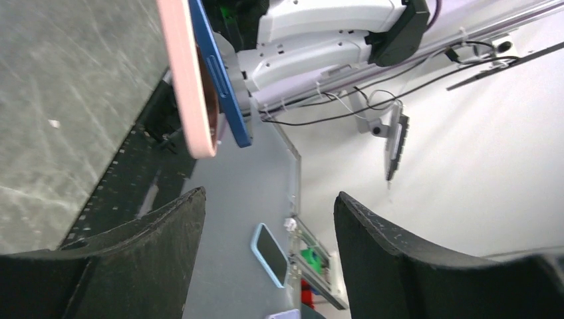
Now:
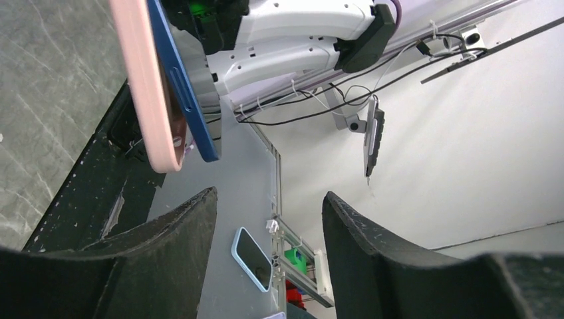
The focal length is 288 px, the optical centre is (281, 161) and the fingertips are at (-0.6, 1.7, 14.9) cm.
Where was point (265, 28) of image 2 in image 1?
[286, 26]
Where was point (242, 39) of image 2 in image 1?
[263, 39]
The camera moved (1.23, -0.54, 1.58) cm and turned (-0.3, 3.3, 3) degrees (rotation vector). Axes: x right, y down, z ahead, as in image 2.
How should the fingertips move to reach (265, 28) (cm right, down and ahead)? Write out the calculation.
Same point in image 1: (286, 26)
Lens distortion: small
Corrected for the turn = (286, 26) rotated by (0.3, -3.3, -3) degrees = (262, 24)
Parallax in y = 24 − 28 = -4 px, too small to triangulate
Estimated depth ≈ 32.1 cm
Right of the camera = (x − centre x) × depth / focal length = (265 − 281) × 32.1 / 288 = -1.8 cm
Down from the camera = (y − centre y) × depth / focal length = (28 − 161) × 32.1 / 288 = -14.8 cm
From the fingertips = (right, down, depth) − fingertips = (-1.8, -14.8, 32.1) − (-0.6, 1.7, 14.9) = (-1.2, -16.5, 17.2) cm
Between the fingers? no
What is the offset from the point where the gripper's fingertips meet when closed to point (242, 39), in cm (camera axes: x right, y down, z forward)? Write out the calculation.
Same point in image 1: (263, 39)
Lens distortion: small
Corrected for the turn = (263, 39) rotated by (0.3, -3.3, -3) degrees = (240, 38)
Parallax in x = 240 − 242 = -2 px, too small to triangulate
Estimated depth ≈ 32.3 cm
Right of the camera = (x − centre x) × depth / focal length = (242 − 281) × 32.3 / 288 = -4.4 cm
Down from the camera = (y − centre y) × depth / focal length = (39 − 161) × 32.3 / 288 = -13.7 cm
From the fingertips = (right, down, depth) − fingertips = (-4.4, -13.7, 32.3) − (-0.6, 1.7, 14.9) = (-3.8, -15.4, 17.4) cm
Between the fingers? no
